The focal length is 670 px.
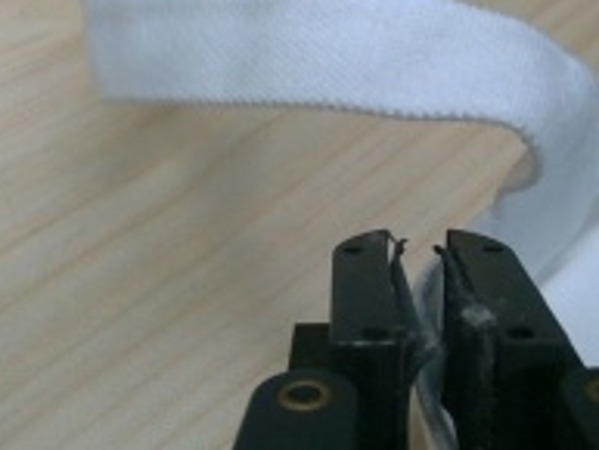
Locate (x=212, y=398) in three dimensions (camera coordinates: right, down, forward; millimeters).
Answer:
(-19, 38, 148)

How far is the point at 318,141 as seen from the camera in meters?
0.18

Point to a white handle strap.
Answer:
[327, 38]

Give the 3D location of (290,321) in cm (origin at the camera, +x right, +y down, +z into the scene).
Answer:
(-0.2, 2.2, 15.8)

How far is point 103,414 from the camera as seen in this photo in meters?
0.15

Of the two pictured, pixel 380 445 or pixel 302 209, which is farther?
pixel 302 209

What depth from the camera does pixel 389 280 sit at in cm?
9.2

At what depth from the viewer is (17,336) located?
15.4cm

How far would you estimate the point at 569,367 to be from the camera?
7.3 cm

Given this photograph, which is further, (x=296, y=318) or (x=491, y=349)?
(x=296, y=318)

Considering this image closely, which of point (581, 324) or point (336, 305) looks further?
point (581, 324)

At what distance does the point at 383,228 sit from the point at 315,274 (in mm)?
22

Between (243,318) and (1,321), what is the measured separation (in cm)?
5.3

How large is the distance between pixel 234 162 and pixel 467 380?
0.11 m

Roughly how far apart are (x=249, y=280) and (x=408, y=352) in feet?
0.28

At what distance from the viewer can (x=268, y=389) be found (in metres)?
0.07

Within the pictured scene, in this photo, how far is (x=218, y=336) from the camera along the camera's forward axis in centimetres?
15.5

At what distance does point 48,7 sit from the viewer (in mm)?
201
